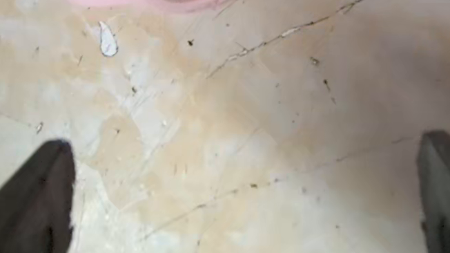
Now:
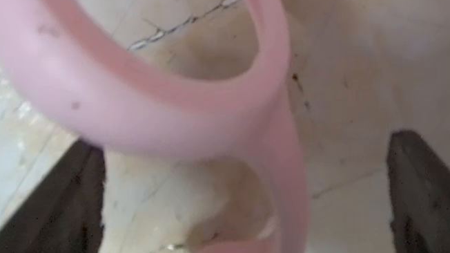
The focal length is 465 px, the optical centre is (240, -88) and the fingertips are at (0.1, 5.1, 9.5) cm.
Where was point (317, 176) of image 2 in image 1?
[339, 146]
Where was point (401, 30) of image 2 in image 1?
[391, 55]
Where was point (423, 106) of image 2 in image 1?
[407, 105]
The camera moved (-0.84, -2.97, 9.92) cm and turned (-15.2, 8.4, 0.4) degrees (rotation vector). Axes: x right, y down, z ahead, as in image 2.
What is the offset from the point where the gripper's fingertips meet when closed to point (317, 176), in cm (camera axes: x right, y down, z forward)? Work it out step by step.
Same point in image 1: (339, 146)
Lens distortion: small
Without the rotation = (339, 146) rotated by (15.2, -8.4, -0.4) degrees = (265, 3)
Shift in y = 3 − 176 = -173 px
Pixels from centre = 3 − (-88) = 91 px
Depth = (focal length × move down − pixels from centre × move ahead) / shift = (465 × (-2.97) − 91 × 9.92) / (-173) = (-1381.05 − 902.72) / (-173) = -2283.77 / (-173) = 13.2 cm
Right of the camera ≈ 2.2 cm
Down from the camera ≈ 7.0 cm
Offset = (right, down, depth) − fingertips = (2.2, 7.0, 13.2) − (0.1, 5.1, 9.5) = (2.1, 1.9, 3.7) cm
If I closed now, would that point be between the fingertips? no
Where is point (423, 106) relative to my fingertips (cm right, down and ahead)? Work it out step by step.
Same point in image 1: (407, 105)
Lens distortion: small
Without the rotation = (407, 105) rotated by (15.2, -8.4, -0.4) degrees = (325, -34)
Shift in y = -34 − 106 = -140 px
Pixels from centre = -34 − (-88) = 54 px
Depth = (focal length × move down − pixels from centre × move ahead) / shift = (465 × (-2.97) − 54 × 9.92) / (-140) = (-1381.05 − 535.68) / (-140) = -1916.73 / (-140) = 13.7 cm
Right of the camera ≈ 5.4 cm
Down from the camera ≈ 5.3 cm
Offset = (right, down, depth) − fingertips = (5.4, 5.3, 13.7) − (0.1, 5.1, 9.5) = (5.3, 0.2, 4.2) cm
If I closed now, would that point be between the fingertips? no
